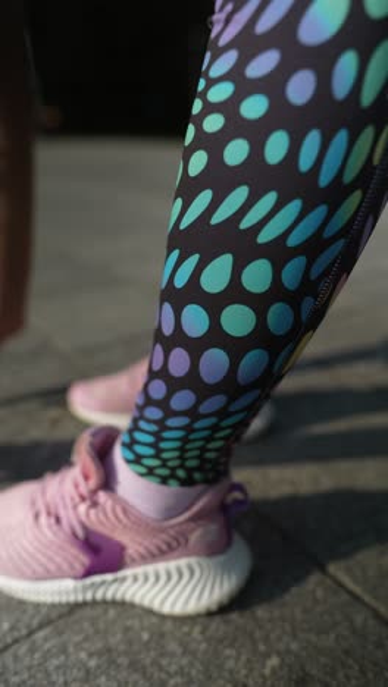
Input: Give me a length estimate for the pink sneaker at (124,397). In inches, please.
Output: 9.4 inches.
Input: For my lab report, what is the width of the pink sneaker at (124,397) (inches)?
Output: 3.3 inches.
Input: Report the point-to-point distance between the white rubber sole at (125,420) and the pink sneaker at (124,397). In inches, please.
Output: 1.1 inches.
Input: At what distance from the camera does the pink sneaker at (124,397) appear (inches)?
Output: 38.8 inches.
